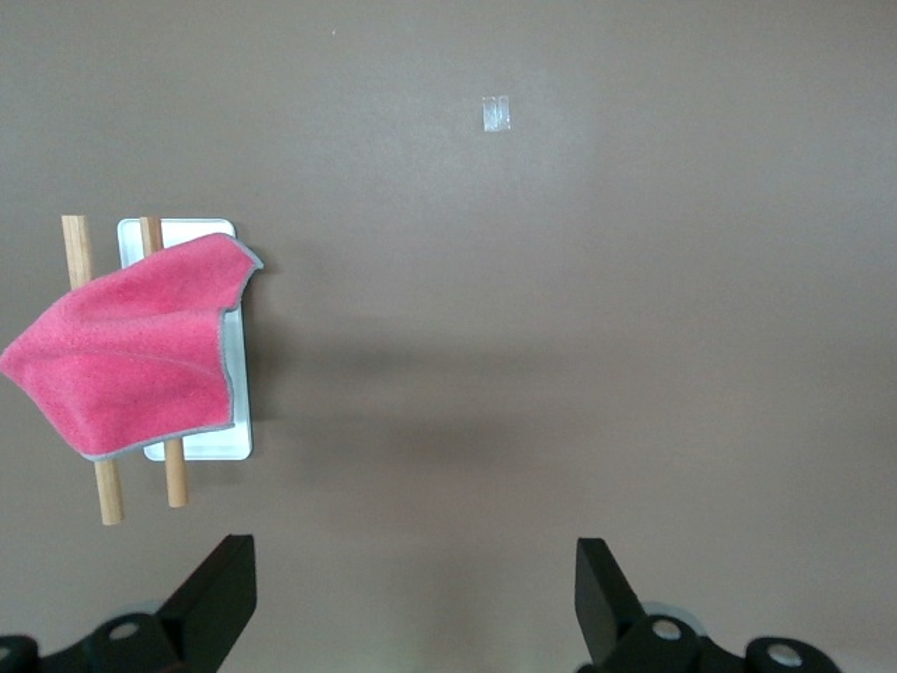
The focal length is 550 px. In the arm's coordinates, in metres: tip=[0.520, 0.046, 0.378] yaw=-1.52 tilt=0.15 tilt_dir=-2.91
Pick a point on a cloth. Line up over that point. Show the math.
Cloth: at (119, 363)
Going straight down, the gripper lands at: (431, 316)
Error right in the picture ≈ -0.230 m
Error up in the picture ≈ -0.004 m
Picture right, in the arm's axes = (cos(yaw), sin(yaw)) = (cos(-1.52), sin(-1.52)) = (0.051, -0.999)
Picture up, in the arm's axes = (-sin(yaw), cos(yaw)) = (0.999, 0.051)
Move = error right * picture right + error up * picture up = -0.230 * (0.051, -0.999) + (-0.004) * (0.999, 0.051) = (-0.016, 0.230) m
Target = tip + move = (0.520, 0.046) + (-0.016, 0.230) = (0.504, 0.276) m
Length of the move = sqrt((-0.016)^2 + 0.230^2) = 0.231 m
Lined up before the move (within 0.02 m)? 0.231 >= 0.02, so no
